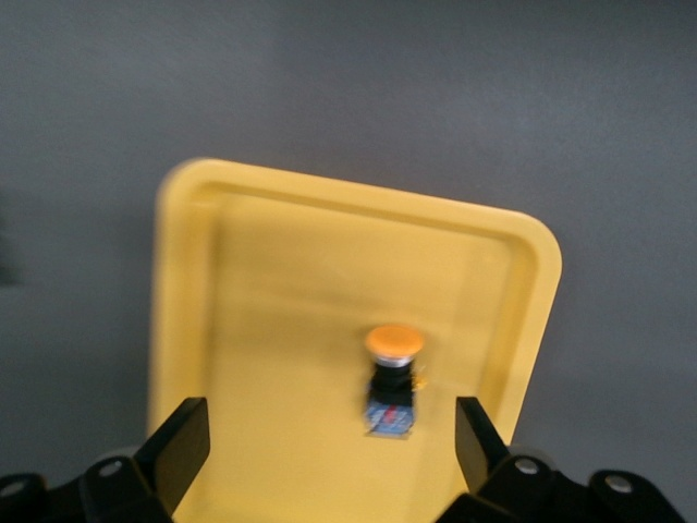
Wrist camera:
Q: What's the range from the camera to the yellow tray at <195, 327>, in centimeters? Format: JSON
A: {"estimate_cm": 32.4}
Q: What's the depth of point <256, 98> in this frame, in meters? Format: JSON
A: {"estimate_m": 0.291}
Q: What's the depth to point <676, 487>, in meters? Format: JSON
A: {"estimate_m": 0.328}
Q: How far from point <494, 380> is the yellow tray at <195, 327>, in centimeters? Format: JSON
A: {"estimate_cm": 22.9}
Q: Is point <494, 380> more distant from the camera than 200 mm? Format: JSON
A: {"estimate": true}
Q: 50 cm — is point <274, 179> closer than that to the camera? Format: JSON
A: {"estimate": true}
